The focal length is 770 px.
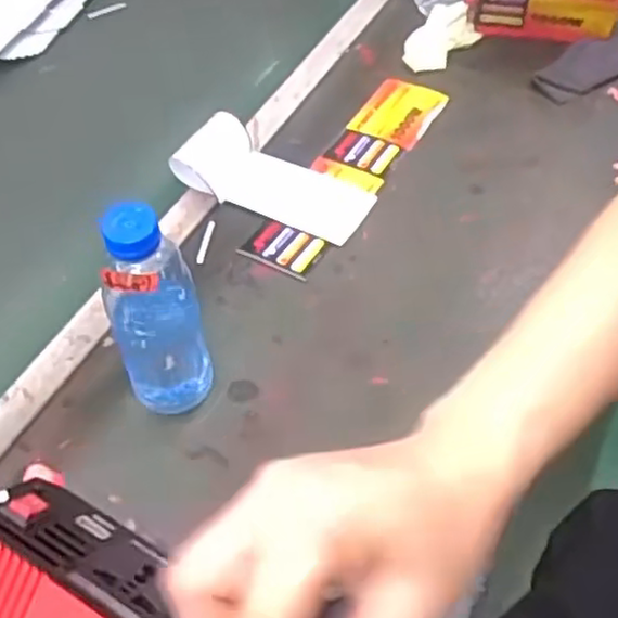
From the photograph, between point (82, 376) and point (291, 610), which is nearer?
point (291, 610)

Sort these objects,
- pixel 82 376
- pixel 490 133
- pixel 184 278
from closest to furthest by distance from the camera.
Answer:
pixel 184 278 → pixel 82 376 → pixel 490 133

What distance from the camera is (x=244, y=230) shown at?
0.80 m

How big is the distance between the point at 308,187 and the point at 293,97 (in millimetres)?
159

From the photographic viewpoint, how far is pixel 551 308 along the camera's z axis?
344 mm

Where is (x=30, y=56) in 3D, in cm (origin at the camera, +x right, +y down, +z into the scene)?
(-36.0, -32.6, 97.1)

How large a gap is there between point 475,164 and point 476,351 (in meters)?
0.25

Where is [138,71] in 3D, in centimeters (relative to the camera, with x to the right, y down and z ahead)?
(-23.9, -33.3, 105.9)

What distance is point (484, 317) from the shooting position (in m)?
0.74

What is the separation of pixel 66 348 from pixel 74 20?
1.785 ft

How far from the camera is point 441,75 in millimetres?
952

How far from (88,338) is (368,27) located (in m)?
0.57

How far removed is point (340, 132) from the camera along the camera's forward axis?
89.9cm

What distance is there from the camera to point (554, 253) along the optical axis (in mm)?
781

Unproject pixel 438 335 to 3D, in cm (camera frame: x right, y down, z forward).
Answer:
(11.9, 2.4, 72.7)

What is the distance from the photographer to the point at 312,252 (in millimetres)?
778

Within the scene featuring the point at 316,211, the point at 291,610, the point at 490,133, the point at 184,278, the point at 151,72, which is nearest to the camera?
the point at 291,610

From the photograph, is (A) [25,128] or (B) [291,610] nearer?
(B) [291,610]

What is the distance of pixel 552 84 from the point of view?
3.047 ft

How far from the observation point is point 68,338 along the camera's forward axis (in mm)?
715

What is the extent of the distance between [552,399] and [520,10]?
0.78 metres

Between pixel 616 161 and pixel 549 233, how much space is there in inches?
5.43
